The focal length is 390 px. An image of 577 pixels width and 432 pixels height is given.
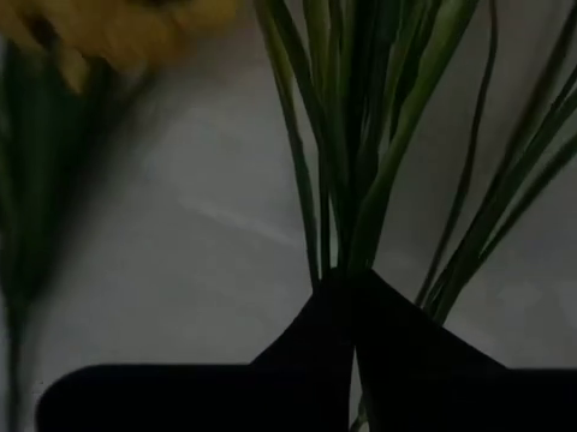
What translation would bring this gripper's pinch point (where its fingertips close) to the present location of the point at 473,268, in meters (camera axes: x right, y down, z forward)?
(0.047, 0.000, 0.026)

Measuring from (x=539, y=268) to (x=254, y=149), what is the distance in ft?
0.36

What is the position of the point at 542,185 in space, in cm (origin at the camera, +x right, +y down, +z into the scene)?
(8.2, -1.0, 12.1)

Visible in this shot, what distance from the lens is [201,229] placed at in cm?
16.6

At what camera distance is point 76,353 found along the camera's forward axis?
0.21 meters

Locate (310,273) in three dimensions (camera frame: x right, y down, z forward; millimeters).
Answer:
(9, 22, 152)

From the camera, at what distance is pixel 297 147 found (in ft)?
0.47

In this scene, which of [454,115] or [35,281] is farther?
[35,281]

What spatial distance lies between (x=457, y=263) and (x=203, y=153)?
10.4cm

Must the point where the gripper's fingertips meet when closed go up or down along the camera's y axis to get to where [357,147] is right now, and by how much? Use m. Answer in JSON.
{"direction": "up", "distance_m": 0.038}

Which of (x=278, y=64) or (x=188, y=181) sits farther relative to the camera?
(x=188, y=181)

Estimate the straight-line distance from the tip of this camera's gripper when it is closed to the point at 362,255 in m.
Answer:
0.008

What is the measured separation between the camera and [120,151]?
0.17 metres

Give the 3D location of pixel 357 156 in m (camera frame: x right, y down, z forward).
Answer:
(0.019, -0.016, 0.106)

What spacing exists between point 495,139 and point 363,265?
0.06 metres

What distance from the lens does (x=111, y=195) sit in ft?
0.58

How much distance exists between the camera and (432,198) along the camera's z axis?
0.13 meters

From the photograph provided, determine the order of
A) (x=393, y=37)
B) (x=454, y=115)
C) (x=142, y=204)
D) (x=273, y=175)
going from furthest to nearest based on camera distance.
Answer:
(x=142, y=204) → (x=273, y=175) → (x=454, y=115) → (x=393, y=37)

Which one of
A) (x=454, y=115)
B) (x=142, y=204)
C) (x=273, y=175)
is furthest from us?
(x=142, y=204)

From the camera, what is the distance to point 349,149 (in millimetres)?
106

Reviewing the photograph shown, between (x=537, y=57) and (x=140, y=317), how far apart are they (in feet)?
0.62

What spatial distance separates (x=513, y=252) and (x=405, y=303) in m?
0.07

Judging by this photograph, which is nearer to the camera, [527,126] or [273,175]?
[527,126]

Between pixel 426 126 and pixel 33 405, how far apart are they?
0.25m

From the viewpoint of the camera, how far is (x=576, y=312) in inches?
4.99

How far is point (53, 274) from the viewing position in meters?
0.20

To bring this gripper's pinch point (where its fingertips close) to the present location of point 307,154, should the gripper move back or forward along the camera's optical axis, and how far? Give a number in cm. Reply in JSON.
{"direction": "forward", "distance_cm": 3.6}
